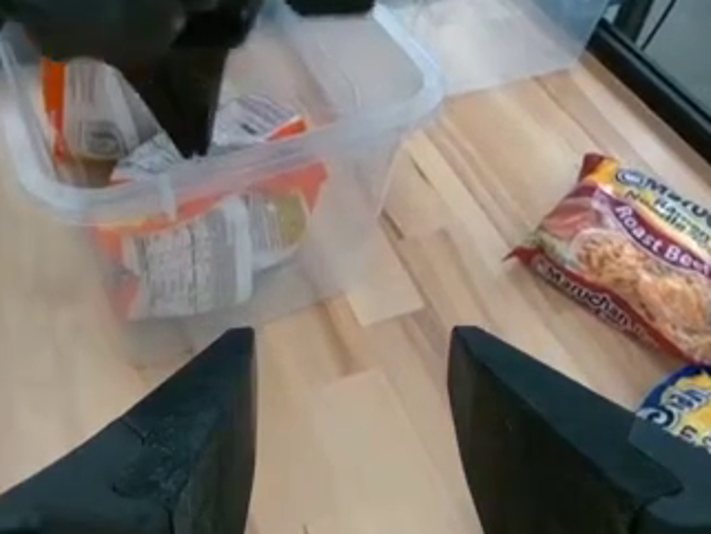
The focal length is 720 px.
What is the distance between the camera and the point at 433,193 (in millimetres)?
481

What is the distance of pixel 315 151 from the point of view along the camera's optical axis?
28.4cm

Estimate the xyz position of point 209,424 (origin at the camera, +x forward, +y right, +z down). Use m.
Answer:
(0.072, -0.015, 0.016)

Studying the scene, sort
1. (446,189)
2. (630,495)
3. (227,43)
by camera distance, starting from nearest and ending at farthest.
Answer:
(630,495) < (227,43) < (446,189)

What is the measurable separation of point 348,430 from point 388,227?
0.468ft

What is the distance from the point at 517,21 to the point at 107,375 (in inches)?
14.37

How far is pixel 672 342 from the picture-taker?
399 millimetres

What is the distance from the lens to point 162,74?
0.296 metres

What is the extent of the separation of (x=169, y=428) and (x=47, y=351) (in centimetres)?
33.8

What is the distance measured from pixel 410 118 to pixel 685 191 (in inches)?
11.69

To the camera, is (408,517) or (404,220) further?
(404,220)

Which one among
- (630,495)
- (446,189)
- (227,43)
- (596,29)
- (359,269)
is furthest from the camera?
(596,29)

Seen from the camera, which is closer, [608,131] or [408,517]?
[408,517]

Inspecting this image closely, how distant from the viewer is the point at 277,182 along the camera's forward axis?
0.295m

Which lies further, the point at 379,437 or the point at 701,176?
the point at 701,176

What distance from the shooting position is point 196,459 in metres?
0.065

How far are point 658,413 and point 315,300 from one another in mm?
183

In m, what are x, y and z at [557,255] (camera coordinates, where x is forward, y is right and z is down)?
(0.425, 0.115, -0.007)

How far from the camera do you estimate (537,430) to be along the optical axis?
0.080 meters

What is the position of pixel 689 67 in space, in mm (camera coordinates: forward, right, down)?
(2059, 930, -560)

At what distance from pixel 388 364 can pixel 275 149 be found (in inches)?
6.36

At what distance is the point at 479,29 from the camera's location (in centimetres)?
50.2

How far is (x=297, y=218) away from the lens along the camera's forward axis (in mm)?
328
